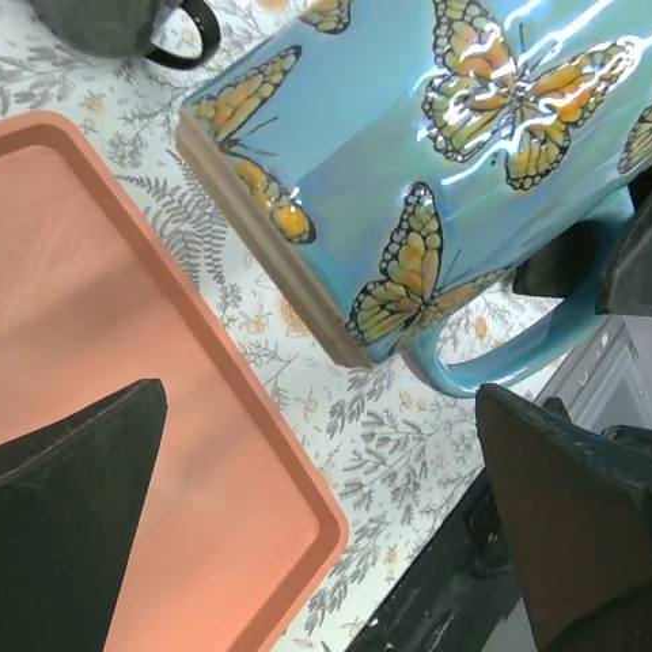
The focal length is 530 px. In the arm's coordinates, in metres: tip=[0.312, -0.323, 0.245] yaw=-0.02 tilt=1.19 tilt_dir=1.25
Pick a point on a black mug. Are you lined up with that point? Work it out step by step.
Black mug: at (106, 27)
Where the gripper would land if lowered straight down: (105, 421)
Offset right in the picture ≈ -0.034 m
Offset up in the picture ≈ 0.230 m
Picture right, in the arm's axes = (cos(yaw), sin(yaw)) = (cos(-0.02), sin(-0.02)) = (1.000, -0.020)
Picture up, in the arm's axes = (-sin(yaw), cos(yaw)) = (0.020, 1.000)
Move = offset right × picture right + offset up × picture up = -0.034 × (1.000, -0.020) + 0.230 × (0.020, 1.000) = (-0.029, 0.231) m
Target = tip + move = (0.312, -0.323) + (-0.029, 0.231) = (0.283, -0.092) m
Length of the move = √((-0.029)² + 0.231²) = 0.233 m
Lined up (within 0.02 m)? 0.233 ≥ 0.02, so no
